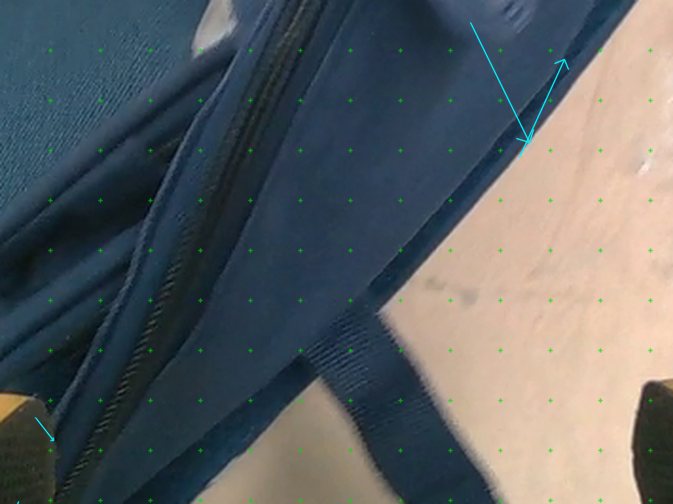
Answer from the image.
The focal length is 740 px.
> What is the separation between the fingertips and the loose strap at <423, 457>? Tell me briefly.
Around 8.6 centimetres to the loose strap at <423, 457>.
